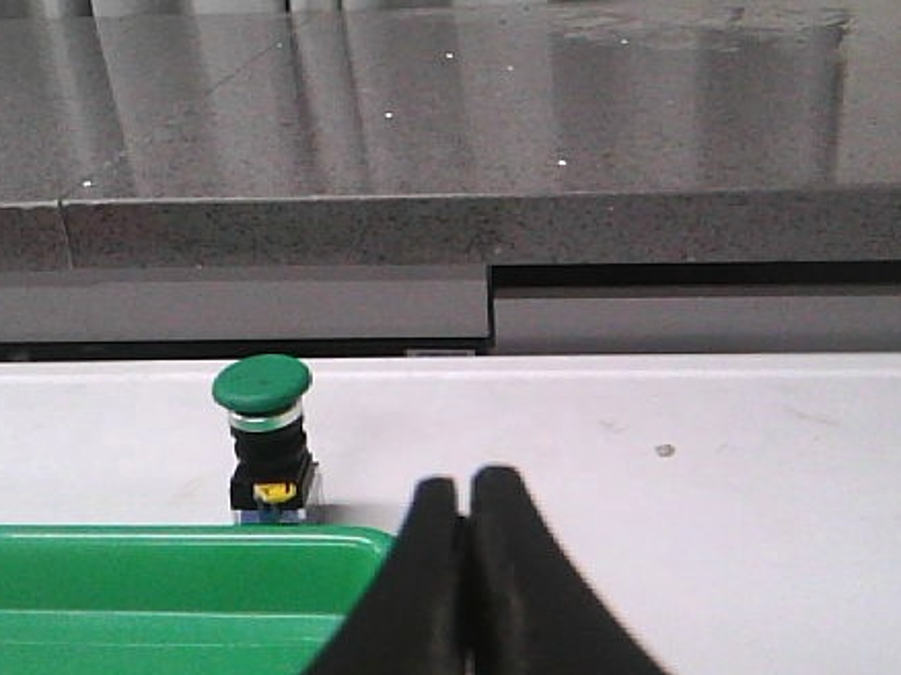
For alignment with the green button near x=266, y=383, is a left correction of the hand required? Answer: yes
Say whether the green tray near x=33, y=657 is left of the gripper. Answer: yes
What forward advance puts the fingertips level with the green button near x=266, y=383, in meters? Leave out the unit. Answer: 0.256
Would the green tray near x=33, y=657 remain out ahead of the end effector after it moves 0.3 metres forward? Answer: no
